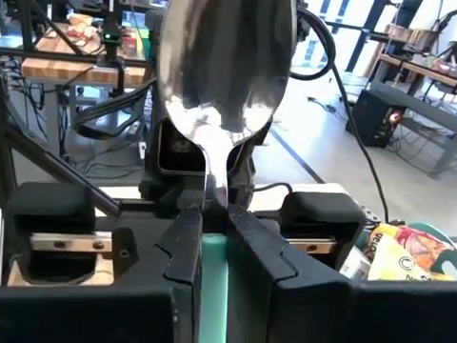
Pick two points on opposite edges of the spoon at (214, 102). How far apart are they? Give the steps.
Actual size ≈ 4.0 cm
Endpoints: (162, 102), (280, 102)
Size in the image = 280 - 162 = 118 px
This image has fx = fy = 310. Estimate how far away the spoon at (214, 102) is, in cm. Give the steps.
Depth = focal length · actual size / size in the image = 310 · 4.0 / 118 = 10.5 cm
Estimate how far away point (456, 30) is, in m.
3.21
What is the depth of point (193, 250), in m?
0.07
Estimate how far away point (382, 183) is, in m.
2.80
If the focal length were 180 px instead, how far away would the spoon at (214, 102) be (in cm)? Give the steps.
Depth = focal length · actual size / size in the image = 180 · 4.0 / 118 = 6.1 cm
